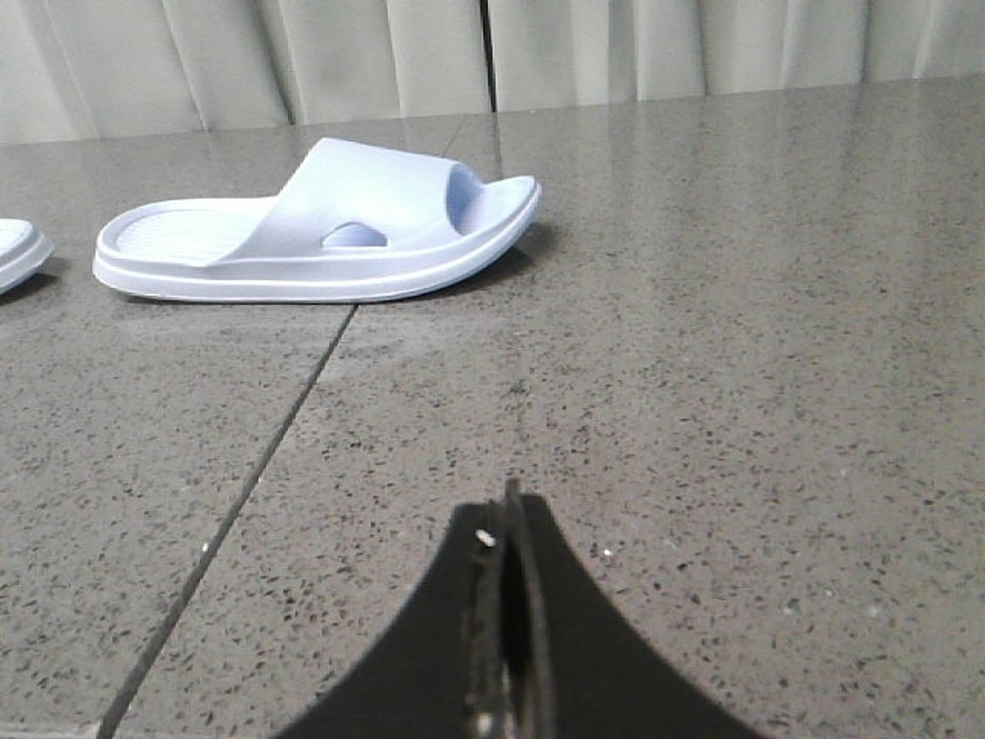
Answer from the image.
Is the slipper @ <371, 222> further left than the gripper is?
yes
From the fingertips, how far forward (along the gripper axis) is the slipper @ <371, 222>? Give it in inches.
10.4
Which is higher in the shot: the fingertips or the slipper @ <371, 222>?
the slipper @ <371, 222>
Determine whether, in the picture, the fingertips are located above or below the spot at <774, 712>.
above
